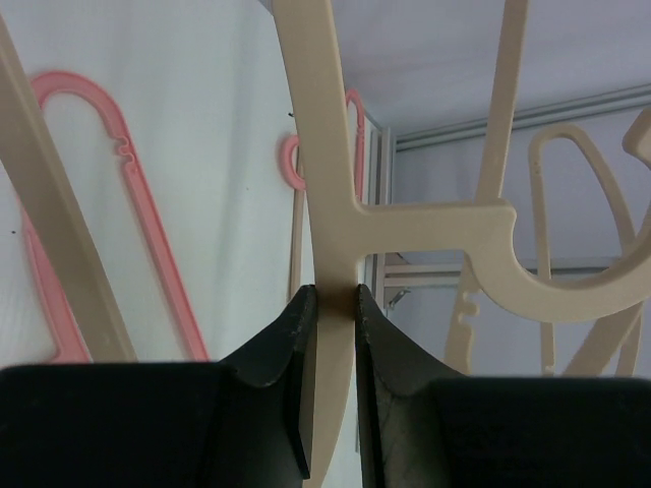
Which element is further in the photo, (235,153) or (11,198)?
(235,153)

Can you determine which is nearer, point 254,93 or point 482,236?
point 482,236

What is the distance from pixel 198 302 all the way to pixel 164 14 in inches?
11.45

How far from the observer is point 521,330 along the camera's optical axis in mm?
738

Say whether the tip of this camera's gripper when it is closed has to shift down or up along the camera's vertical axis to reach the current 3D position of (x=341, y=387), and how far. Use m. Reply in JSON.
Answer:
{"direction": "down", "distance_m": 0.040}

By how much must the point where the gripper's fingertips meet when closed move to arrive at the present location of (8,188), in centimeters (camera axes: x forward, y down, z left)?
(12.3, -5.8, 22.5)

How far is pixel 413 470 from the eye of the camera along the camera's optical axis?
4.2 centimetres

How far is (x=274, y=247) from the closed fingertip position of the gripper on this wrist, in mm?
375

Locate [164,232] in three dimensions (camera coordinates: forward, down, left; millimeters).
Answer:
(370, -12, 156)

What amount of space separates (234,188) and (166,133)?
0.100m

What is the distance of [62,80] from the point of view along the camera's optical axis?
0.306 m

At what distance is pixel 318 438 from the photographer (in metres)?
0.176

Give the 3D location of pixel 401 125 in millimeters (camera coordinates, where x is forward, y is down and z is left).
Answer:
(868, -261, -154)

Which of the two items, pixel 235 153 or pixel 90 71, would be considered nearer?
pixel 90 71

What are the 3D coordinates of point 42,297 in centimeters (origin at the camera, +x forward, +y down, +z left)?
(28.5, 3.8, 20.9)

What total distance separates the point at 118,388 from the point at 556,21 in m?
0.713

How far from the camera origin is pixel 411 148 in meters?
0.919

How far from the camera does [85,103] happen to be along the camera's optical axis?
32.2 centimetres

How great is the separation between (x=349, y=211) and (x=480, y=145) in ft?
2.634

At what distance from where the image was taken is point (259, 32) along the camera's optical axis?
1.702ft

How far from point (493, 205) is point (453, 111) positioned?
74.3 centimetres

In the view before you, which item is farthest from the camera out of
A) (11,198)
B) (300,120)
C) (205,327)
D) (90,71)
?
(205,327)

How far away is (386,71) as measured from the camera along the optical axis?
0.698 meters

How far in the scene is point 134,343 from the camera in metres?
0.345

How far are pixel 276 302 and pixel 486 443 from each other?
494 millimetres

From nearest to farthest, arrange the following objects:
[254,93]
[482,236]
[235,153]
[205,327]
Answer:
[482,236] < [205,327] < [235,153] < [254,93]

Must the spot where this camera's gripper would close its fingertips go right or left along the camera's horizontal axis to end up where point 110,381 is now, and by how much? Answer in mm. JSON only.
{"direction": "left", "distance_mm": 20}
